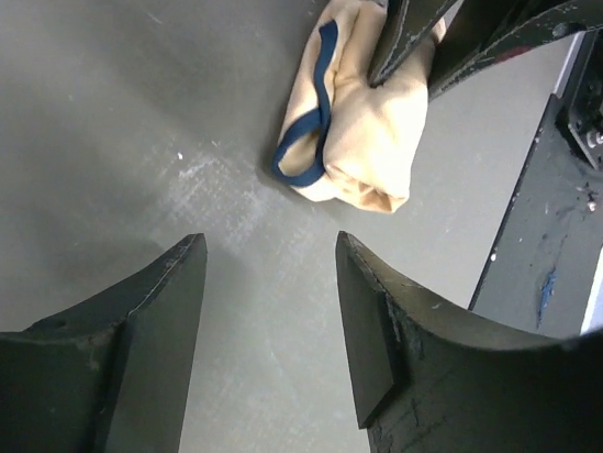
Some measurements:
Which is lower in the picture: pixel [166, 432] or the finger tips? pixel [166, 432]
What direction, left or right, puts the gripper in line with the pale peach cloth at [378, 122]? right
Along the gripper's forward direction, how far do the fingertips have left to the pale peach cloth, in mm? about 57 mm
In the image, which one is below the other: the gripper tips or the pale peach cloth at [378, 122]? the gripper tips
